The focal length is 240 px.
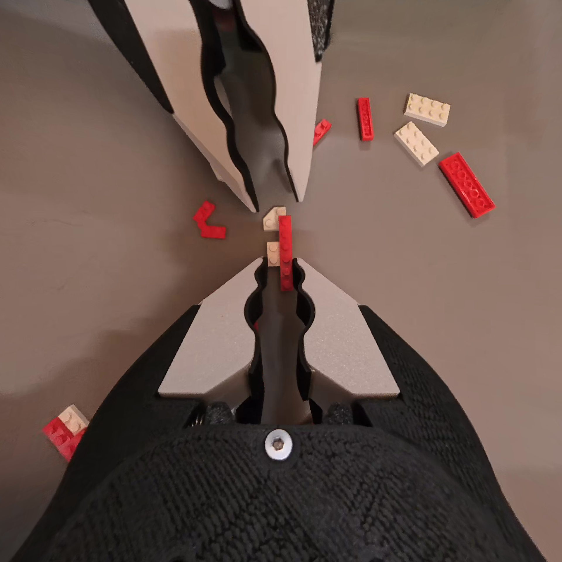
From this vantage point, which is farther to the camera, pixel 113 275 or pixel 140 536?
pixel 113 275

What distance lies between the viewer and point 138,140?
0.17 m

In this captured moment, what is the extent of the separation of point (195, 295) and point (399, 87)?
0.720 feet

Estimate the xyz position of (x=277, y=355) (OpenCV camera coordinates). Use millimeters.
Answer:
(-3, 49, 154)

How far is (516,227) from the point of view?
0.17m

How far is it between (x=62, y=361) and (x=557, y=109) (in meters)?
0.40

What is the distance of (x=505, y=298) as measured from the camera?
0.17m

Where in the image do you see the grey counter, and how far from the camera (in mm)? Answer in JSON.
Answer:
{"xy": [426, 273], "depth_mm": 165}

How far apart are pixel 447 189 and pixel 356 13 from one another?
16.0 centimetres

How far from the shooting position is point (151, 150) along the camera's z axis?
6.55 inches

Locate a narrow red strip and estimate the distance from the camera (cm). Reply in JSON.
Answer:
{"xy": [365, 118], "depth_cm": 17.2}

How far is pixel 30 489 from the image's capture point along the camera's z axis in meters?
0.14

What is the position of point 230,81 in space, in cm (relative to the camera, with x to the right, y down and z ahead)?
(-3.8, -14.9, 17.6)

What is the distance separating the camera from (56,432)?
0.14m

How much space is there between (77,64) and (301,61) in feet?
0.60

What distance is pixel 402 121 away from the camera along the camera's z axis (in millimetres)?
179

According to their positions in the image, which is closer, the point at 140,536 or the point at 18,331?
the point at 140,536

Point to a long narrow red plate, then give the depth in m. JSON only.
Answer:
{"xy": [285, 252], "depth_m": 0.152}

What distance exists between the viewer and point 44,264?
153 millimetres
